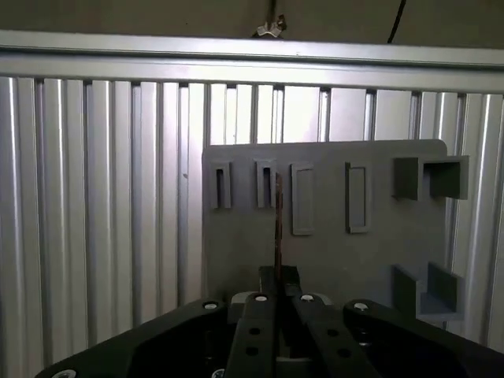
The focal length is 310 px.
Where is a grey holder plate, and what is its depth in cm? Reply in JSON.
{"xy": [365, 201], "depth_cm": 25.4}
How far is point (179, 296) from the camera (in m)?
0.273
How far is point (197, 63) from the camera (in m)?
0.261
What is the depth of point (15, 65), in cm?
25.3
